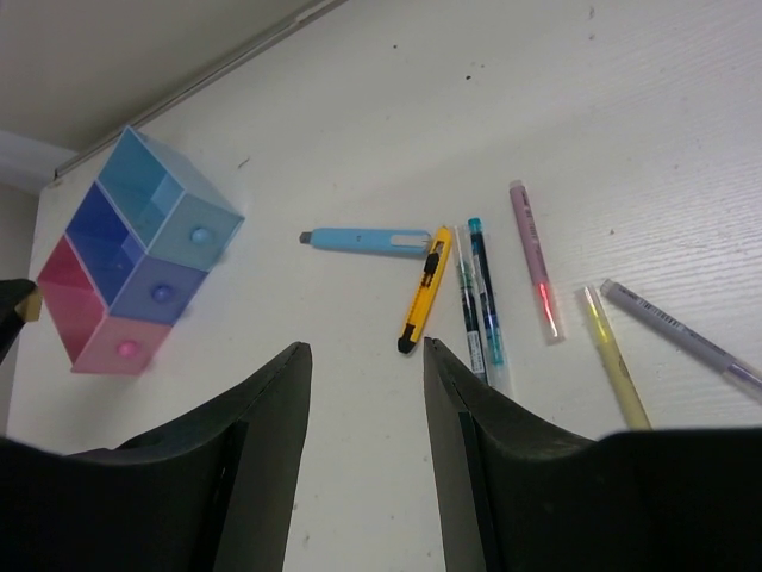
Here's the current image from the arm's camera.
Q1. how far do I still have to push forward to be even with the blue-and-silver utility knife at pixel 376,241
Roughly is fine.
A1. 20 cm in the pointing direction.

